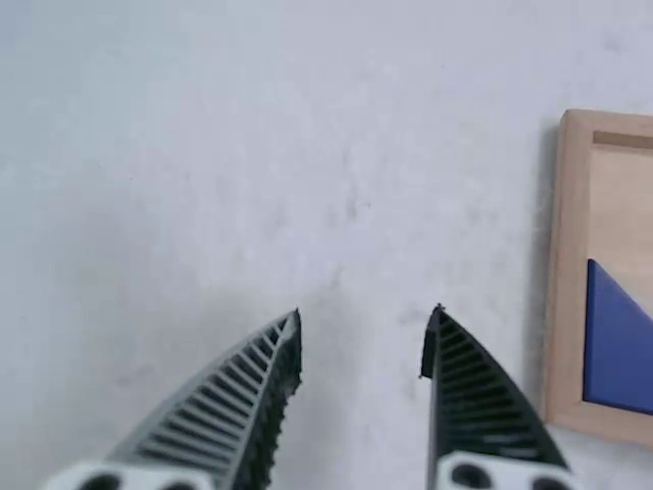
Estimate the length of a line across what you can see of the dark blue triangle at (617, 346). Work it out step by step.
Physical span: about 3.8 cm
Endpoints: (617, 283), (617, 407)
Span in the image = 407 - 283 = 124 px
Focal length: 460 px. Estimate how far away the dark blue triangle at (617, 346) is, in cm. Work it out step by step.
Depth = focal length * physical span / span in the image = 460 * 3.8 / 124 = 14.1 cm
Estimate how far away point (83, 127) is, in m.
0.20
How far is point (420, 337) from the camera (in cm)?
15.4
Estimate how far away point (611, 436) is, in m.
0.13
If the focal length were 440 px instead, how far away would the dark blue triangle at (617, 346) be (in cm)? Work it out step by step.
Depth = focal length * physical span / span in the image = 440 * 3.8 / 124 = 13.5 cm
